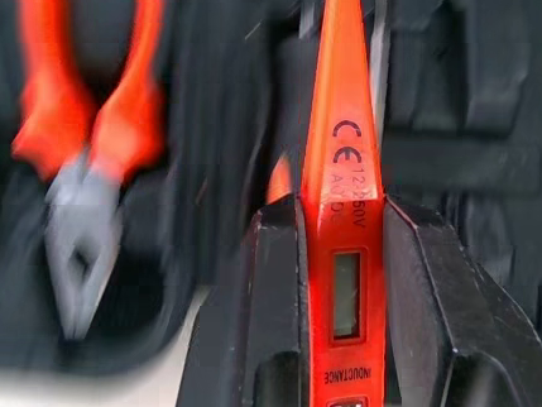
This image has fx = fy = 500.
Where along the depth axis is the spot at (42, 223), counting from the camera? Approximately 15.1 cm.
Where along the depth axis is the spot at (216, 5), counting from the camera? Approximately 14.0 cm.
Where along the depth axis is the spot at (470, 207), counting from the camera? Approximately 14.8 cm.
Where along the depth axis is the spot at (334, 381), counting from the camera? Approximately 9.8 cm.
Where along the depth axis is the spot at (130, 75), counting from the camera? Approximately 14.5 cm.
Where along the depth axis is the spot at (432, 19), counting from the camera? Approximately 14.5 cm.
